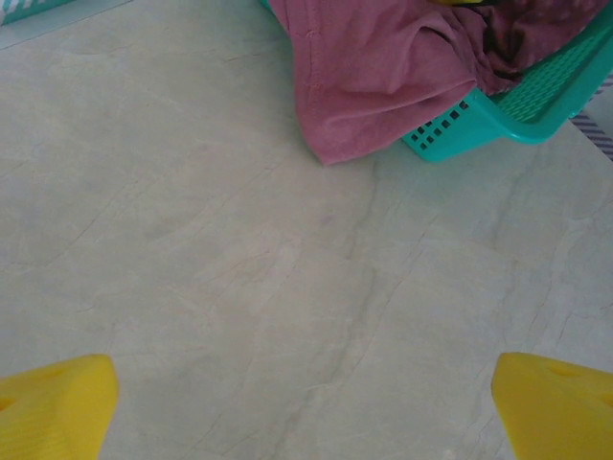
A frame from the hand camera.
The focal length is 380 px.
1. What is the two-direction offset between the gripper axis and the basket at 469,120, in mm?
right 117mm, then up 28mm
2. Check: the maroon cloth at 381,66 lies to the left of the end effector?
no
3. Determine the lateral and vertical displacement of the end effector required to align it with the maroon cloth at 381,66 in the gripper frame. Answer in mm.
right 50mm, then up 62mm
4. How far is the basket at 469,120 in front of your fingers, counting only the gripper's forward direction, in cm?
19.8cm
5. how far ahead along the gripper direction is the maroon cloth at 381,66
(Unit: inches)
7.4in
